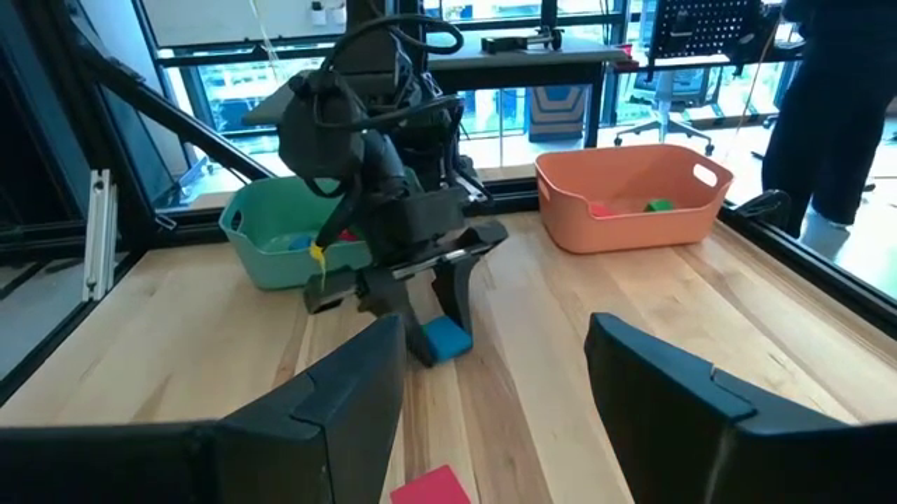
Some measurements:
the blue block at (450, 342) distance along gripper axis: 23 centimeters
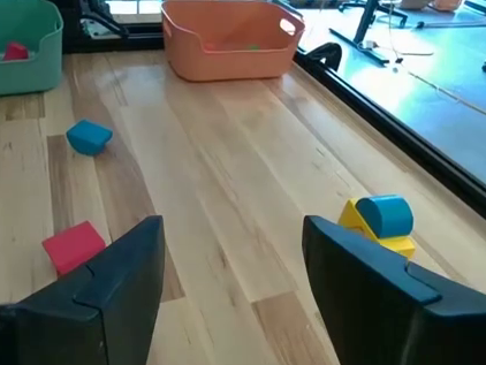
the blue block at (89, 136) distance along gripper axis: 27 centimeters
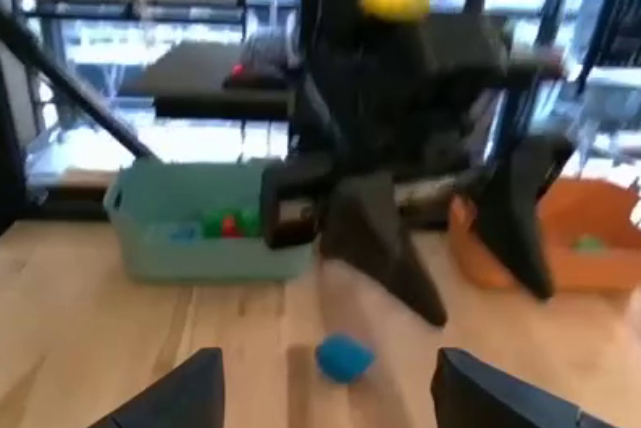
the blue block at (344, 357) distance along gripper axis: 25 centimeters
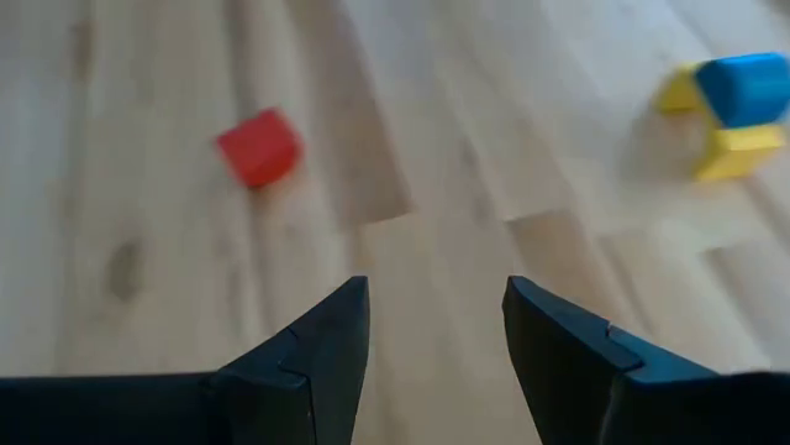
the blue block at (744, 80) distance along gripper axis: 11 centimeters
